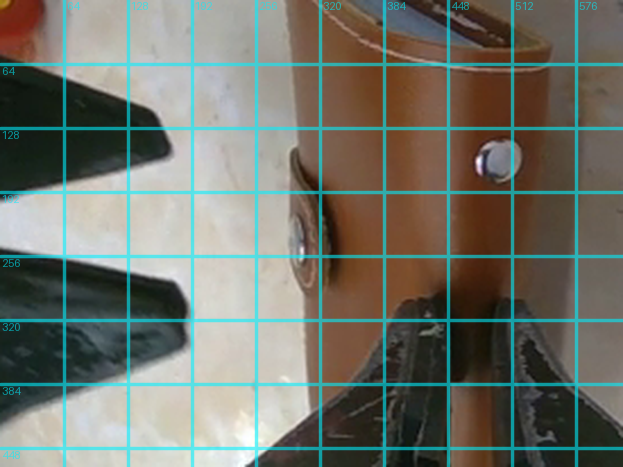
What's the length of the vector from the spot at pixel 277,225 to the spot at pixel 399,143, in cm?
A straight line from the spot at pixel 277,225 to the spot at pixel 399,143 would be 10.5 centimeters long.
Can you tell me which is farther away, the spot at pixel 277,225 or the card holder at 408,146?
Measured from the camera, the farther of the spot at pixel 277,225 and the card holder at 408,146 is the spot at pixel 277,225.
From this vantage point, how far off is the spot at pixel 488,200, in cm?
The depth of the spot at pixel 488,200 is 14.0 centimeters.
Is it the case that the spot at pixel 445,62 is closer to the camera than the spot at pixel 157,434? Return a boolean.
true
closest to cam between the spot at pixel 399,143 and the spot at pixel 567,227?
Measured from the camera, the closer of the spot at pixel 399,143 and the spot at pixel 567,227 is the spot at pixel 399,143.
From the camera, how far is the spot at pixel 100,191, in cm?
The camera sees the spot at pixel 100,191 at a depth of 30.6 centimeters.
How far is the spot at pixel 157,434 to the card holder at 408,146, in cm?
A string stretched from the spot at pixel 157,434 to the card holder at 408,146 would measure 20.1 centimeters.
